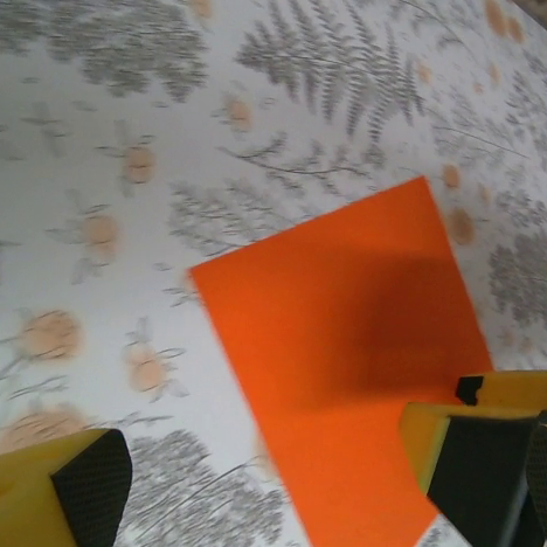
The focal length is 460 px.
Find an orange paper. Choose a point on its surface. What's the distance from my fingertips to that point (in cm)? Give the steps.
Where the fingertips would meet: at (327, 447), depth ≈ 9.4 cm
Orange paper: at (344, 318), depth ≈ 25.6 cm
Ahead = object depth − fingertip depth = 25.6 − 9.4 = 16.2 cm
Right of the fingertips ≈ 1.3 cm
Down from the fingertips ≈ -1.3 cm
Straight-line distance = √(ahead² + right² + down²) = √(16.2² + 1.3² + (-1.3)²) = 16.3 cm
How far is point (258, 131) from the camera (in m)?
0.24
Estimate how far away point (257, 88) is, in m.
0.24
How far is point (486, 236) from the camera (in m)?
0.37
